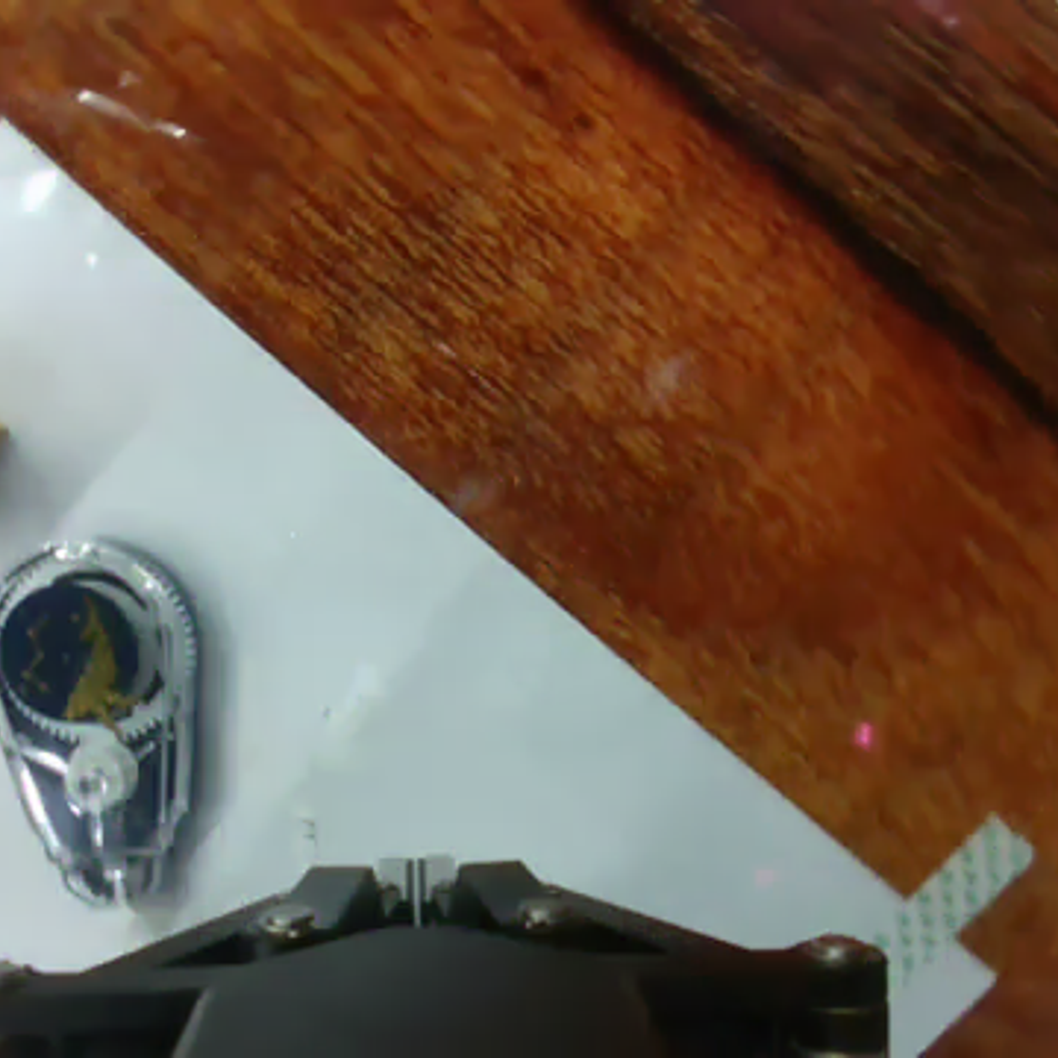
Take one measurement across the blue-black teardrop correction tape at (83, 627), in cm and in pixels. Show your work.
Actual size: about 8.2 cm
Edges: (85, 545), (85, 897)
Size in the image = 897 - 545 = 352 px
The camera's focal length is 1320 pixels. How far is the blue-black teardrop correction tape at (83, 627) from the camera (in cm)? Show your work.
Distance from the camera = focal length * actual size / size in the image = 1320 * 8.2 / 352 = 30.7 cm
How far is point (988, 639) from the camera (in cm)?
30.6
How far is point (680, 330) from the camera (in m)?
0.305
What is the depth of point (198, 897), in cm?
31.6
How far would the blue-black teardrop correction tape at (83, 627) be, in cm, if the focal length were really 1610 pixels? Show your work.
Distance from the camera = focal length * actual size / size in the image = 1610 * 8.2 / 352 = 37.5 cm
